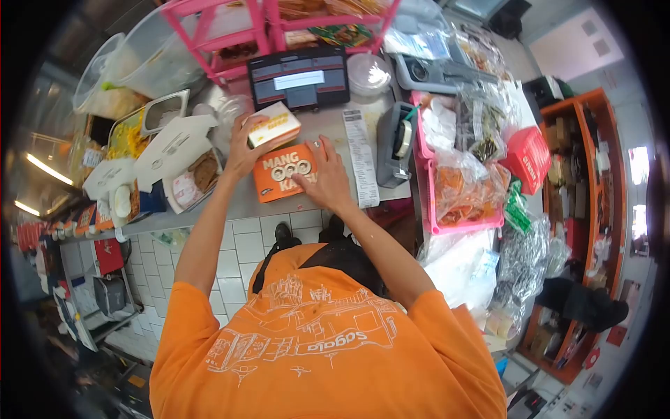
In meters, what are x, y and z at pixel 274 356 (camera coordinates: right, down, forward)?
(-0.076, 0.178, 0.207)

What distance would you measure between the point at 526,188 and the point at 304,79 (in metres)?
0.79

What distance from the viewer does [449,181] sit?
0.49 meters

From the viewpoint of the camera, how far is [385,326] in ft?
0.84

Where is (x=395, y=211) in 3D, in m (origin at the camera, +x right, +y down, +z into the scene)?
(0.349, 0.012, 1.260)

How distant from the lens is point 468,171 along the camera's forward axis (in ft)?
1.61

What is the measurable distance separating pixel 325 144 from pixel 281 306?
0.35 meters

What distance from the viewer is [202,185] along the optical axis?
473 mm

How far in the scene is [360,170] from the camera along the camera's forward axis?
531mm

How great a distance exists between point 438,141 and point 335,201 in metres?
0.34

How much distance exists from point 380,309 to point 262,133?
1.296ft

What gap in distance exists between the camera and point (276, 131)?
16.26 inches

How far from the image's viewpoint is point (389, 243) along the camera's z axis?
38.4 centimetres

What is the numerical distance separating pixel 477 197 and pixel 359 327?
453 mm

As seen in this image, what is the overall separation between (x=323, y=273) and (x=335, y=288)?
1.51 inches

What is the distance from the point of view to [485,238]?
55.0cm

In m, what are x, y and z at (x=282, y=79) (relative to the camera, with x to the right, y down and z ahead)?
(-0.133, -0.319, 0.445)

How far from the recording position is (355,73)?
1.614 ft
